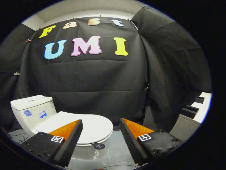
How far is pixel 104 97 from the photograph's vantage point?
81.2 cm

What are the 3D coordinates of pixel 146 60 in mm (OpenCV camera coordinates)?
(452, -370, 921)

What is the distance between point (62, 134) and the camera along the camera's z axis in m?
0.067

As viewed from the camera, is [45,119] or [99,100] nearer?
[45,119]

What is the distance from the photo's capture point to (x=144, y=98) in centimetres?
93.0

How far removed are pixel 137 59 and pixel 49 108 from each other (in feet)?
3.486

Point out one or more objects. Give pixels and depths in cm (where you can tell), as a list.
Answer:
- round blue sticker (27,112)
- pale grey floor (113,151)
- white worktop (204,106)
- blue-and-white sticker (42,114): 27.5 cm
- small dark round tag (99,146)
- lid (87,125)

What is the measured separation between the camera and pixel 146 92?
0.931m

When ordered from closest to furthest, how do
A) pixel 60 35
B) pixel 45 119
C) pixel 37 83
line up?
pixel 45 119, pixel 37 83, pixel 60 35

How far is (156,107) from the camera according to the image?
77.9 centimetres

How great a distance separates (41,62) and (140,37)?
146.3cm

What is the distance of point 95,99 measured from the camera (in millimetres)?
789

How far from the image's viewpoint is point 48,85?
0.655 m

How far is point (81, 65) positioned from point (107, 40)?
499 millimetres

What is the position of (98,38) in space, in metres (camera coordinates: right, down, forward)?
(-0.150, -0.675, 0.793)

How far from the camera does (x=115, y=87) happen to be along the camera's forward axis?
839 millimetres

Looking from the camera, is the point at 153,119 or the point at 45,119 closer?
the point at 45,119

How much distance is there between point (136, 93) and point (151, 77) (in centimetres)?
30.2
